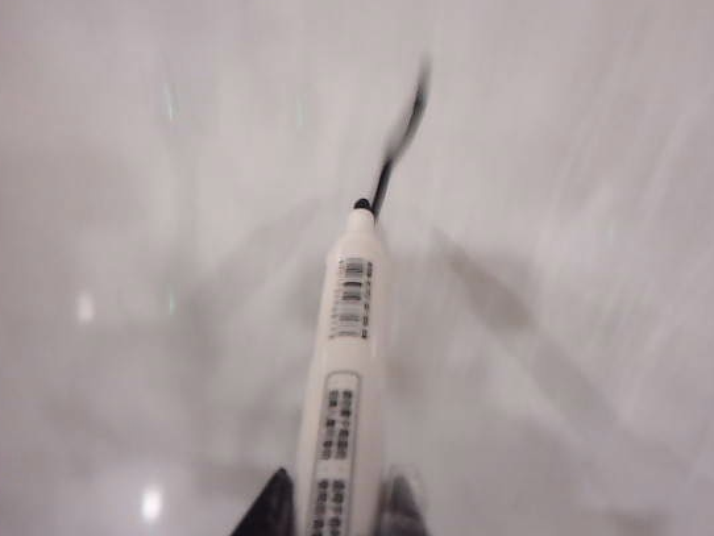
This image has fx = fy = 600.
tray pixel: not in view
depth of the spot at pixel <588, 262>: 18.0 cm
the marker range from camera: 10.6 cm
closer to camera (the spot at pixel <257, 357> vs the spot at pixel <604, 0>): the spot at pixel <604, 0>
